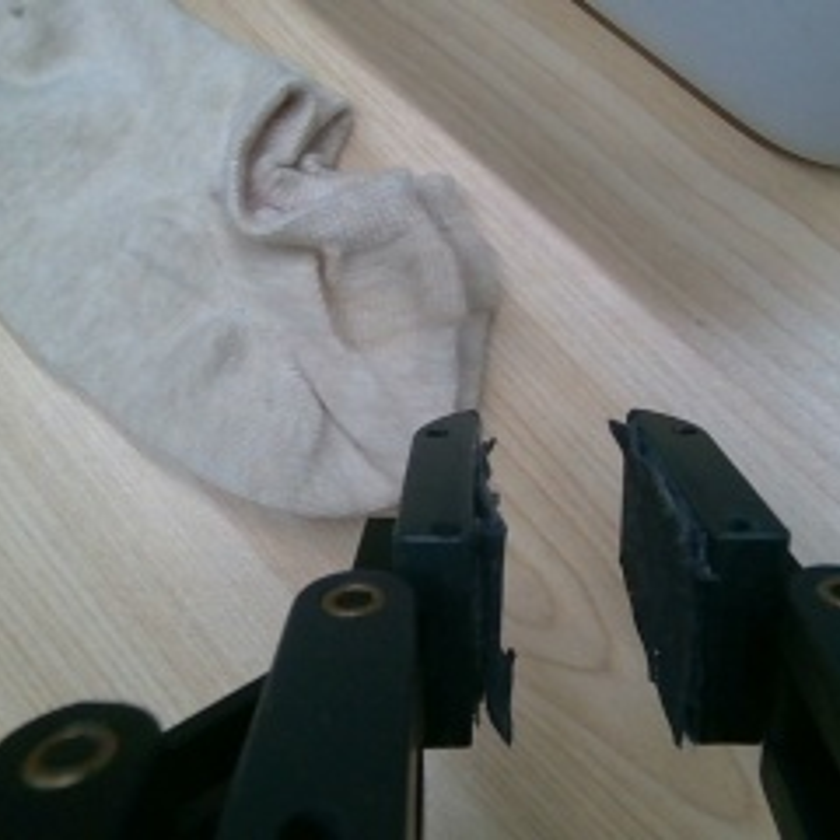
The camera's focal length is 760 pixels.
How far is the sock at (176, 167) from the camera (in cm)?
17.9
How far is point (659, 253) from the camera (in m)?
0.165
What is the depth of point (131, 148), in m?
0.182
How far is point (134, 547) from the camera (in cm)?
15.9
